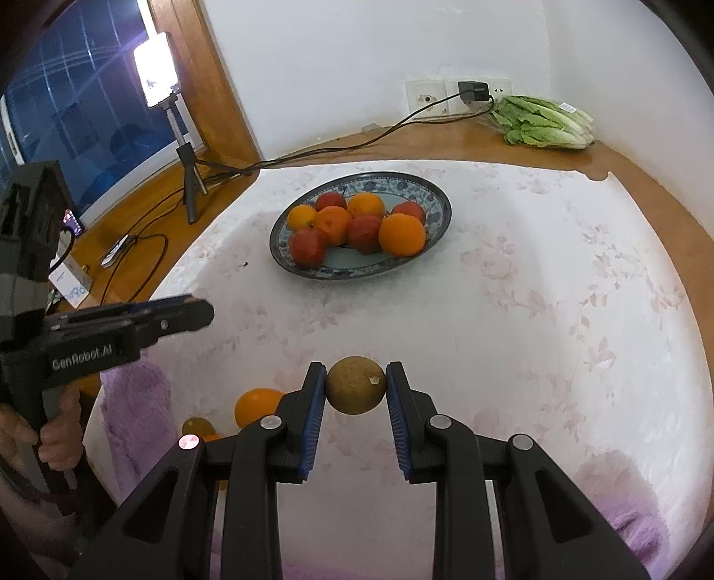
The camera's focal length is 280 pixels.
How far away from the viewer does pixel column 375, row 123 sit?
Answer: around 49.4 centimeters
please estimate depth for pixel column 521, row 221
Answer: around 22.7 centimeters
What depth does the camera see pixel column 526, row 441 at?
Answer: around 6.3 centimeters
